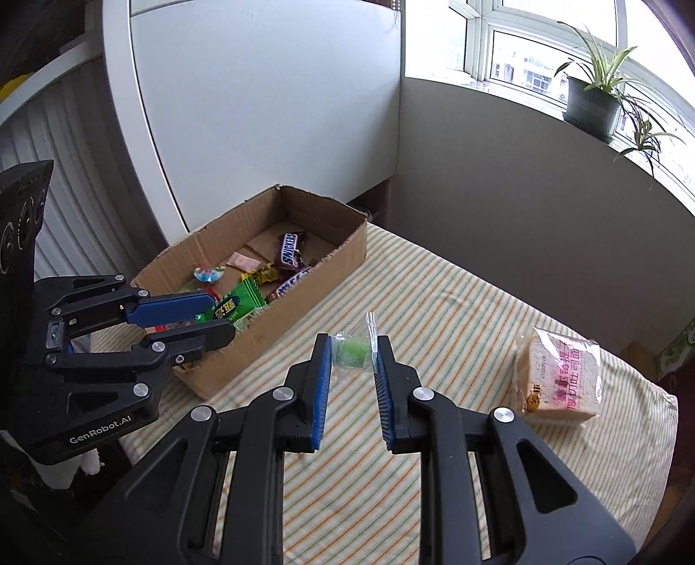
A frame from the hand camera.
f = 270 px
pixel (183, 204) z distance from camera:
0.350 m
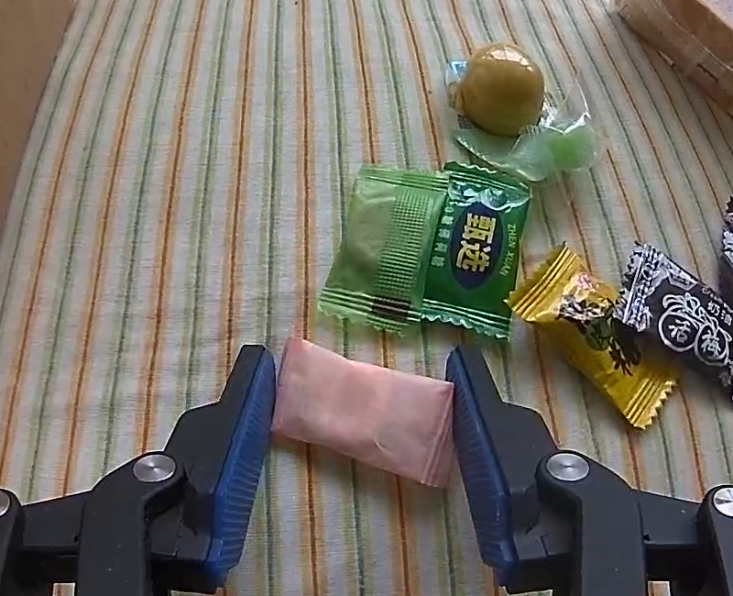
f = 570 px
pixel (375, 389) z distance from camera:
0.118 m
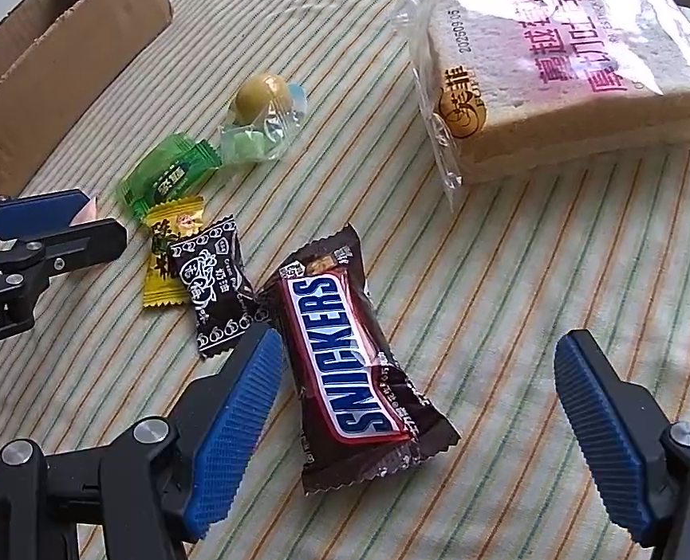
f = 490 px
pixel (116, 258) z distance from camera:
0.206 m
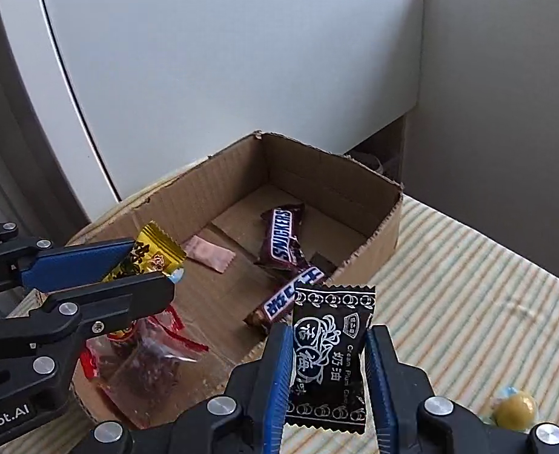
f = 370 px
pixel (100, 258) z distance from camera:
0.153 m
